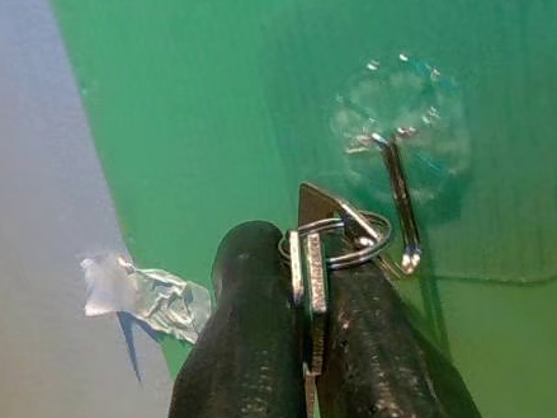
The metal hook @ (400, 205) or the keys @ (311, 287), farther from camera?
The metal hook
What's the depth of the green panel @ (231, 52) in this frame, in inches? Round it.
5 inches
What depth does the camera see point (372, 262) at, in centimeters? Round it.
10 centimeters
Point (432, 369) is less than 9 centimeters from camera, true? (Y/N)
Y
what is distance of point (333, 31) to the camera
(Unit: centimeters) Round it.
10 centimeters
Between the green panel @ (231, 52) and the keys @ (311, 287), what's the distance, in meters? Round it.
0.06 meters
